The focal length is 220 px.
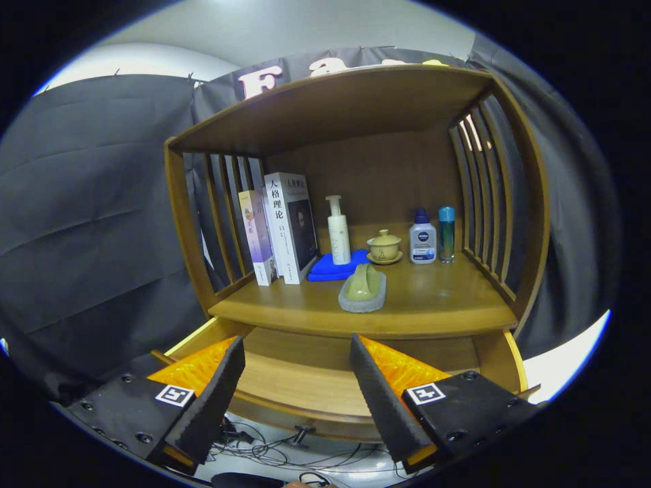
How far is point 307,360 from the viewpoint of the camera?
347 mm

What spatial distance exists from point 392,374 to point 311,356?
0.32m

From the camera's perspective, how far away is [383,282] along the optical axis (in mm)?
343

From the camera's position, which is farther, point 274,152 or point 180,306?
point 180,306

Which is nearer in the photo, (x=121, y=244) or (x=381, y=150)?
(x=381, y=150)

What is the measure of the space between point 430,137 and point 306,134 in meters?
0.31

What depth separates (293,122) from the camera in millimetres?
354

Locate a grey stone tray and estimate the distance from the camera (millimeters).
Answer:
[362, 306], 314 millimeters

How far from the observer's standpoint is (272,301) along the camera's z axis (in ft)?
1.27

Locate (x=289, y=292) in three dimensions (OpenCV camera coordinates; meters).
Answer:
(-0.068, 0.108, 0.419)

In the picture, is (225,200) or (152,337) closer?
(225,200)

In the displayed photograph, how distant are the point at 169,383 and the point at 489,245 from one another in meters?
0.50

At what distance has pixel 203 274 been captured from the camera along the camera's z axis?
1.199 ft

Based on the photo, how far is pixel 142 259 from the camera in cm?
66.6

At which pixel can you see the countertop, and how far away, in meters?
(437,298), 0.318 meters

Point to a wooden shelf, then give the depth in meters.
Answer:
(336,102), 0.285 meters

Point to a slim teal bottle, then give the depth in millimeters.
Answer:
(446, 234), 440 millimeters

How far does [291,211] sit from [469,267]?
1.335ft

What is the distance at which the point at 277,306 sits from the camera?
0.37m

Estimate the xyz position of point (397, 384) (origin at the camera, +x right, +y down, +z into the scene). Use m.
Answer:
(0.036, 0.074, 0.080)

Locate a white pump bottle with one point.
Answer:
(339,234)

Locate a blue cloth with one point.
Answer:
[336,269]

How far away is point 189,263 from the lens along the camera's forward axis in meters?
0.34
